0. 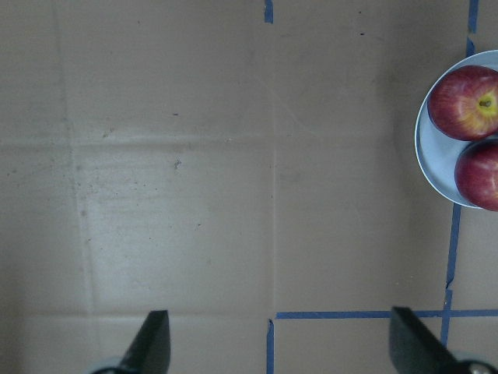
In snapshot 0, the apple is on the right.
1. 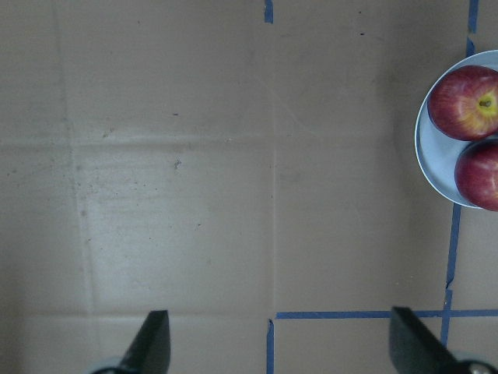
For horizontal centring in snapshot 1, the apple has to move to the left.
